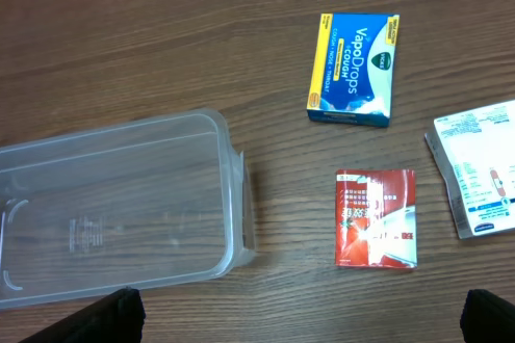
1. Starting from the container seen at x=109, y=208, which way in the image do you go to reach the blue box seen at x=353, y=72: up or down?
up
2. Is the red packet narrow enough to go between the gripper's fingers at their full opening of 1.1 inches? (Y/N)
N
3. Moving the blue box seen at x=353, y=72 toward the white box seen at x=505, y=196: up or down, as seen in the picture?
down
4. The blue box seen at x=353, y=72: which way does the container seen at x=109, y=208 have to move to get there, right or left?
right
5. Should the blue box seen at x=353, y=72 go down or up in the frame in order to reach the red packet?
down
6. Is the white box seen at x=505, y=196 to the left or right of the blue box seen at x=353, y=72 in the image?
right
